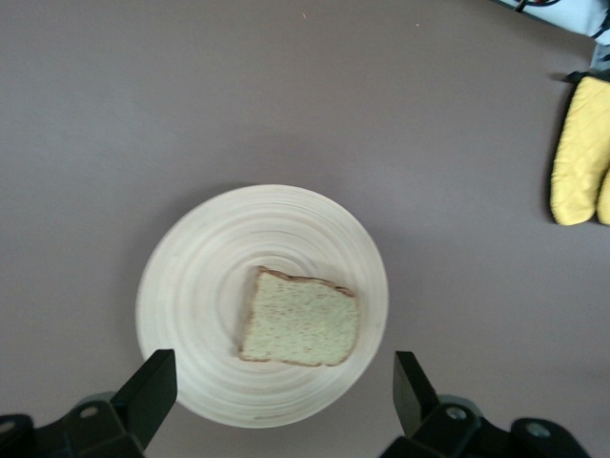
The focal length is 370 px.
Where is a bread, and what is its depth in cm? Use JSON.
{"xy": [300, 319], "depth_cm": 46.9}
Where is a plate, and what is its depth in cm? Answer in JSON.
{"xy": [200, 285], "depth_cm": 44.6}
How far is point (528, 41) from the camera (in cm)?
54.2
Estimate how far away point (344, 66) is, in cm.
47.2
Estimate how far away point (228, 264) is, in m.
0.455
